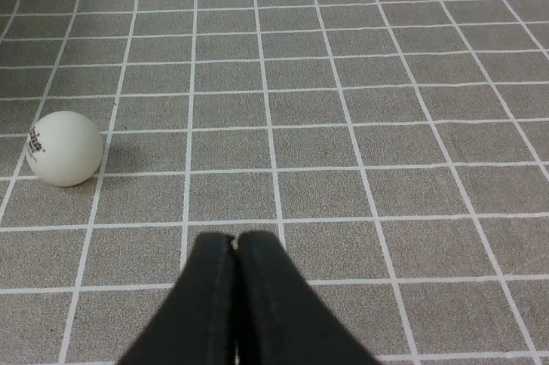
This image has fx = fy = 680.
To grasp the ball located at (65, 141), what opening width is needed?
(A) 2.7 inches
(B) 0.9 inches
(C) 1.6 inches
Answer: C
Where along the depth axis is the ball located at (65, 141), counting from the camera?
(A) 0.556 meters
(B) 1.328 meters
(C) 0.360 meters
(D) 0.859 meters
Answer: C
